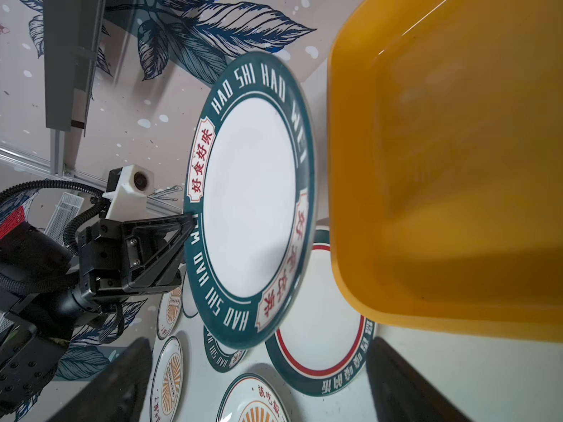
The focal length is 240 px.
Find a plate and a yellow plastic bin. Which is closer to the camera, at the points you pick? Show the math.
Plate: at (249, 195), depth: about 16.7 cm
Yellow plastic bin: at (466, 90), depth: about 23.4 cm
Comparison: 16.7 < 23.4
Closer: plate
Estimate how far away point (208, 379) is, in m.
0.448
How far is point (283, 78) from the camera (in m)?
0.116
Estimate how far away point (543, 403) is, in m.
0.146
